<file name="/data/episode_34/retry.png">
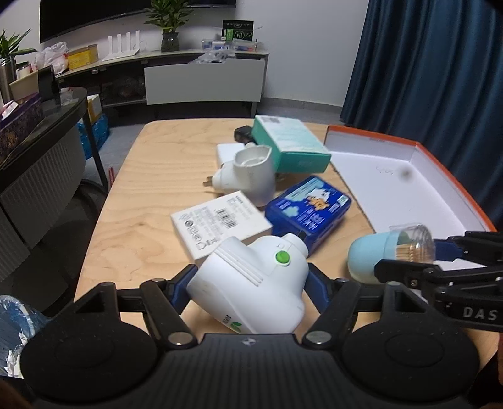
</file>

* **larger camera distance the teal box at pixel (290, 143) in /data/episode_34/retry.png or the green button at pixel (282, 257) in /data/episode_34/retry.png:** teal box
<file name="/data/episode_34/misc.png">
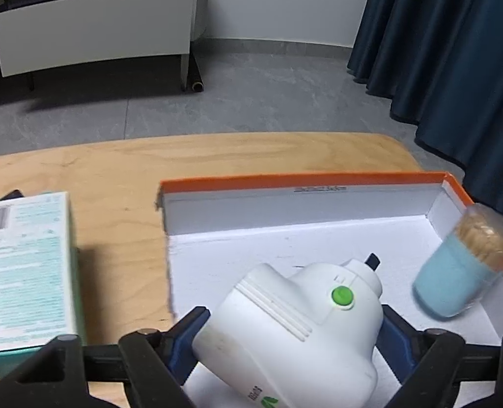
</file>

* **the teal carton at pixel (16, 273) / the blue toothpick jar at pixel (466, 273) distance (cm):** 21.7
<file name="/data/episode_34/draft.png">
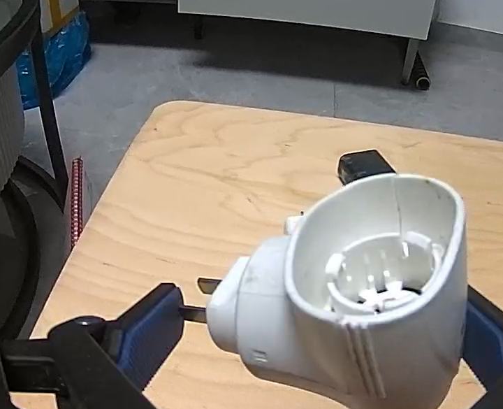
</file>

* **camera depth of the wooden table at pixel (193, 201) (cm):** 31.6
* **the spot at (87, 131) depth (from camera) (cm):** 93.8
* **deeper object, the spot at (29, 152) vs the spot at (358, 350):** spot at (29, 152)
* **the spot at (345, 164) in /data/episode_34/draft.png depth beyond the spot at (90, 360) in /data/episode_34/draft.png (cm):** 23.5
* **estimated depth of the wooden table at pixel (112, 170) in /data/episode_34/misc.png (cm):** 26.3
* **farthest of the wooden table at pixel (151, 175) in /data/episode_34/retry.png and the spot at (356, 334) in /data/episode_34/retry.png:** wooden table at pixel (151, 175) in /data/episode_34/retry.png
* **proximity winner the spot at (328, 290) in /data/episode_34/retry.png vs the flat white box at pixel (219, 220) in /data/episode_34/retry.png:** spot at (328, 290) in /data/episode_34/retry.png
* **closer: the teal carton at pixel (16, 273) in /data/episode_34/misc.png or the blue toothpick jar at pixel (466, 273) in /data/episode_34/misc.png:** teal carton
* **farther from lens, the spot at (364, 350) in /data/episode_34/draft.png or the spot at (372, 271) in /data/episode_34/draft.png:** spot at (372, 271) in /data/episode_34/draft.png
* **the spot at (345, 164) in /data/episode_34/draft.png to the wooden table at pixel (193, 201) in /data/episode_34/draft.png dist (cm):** 9.7
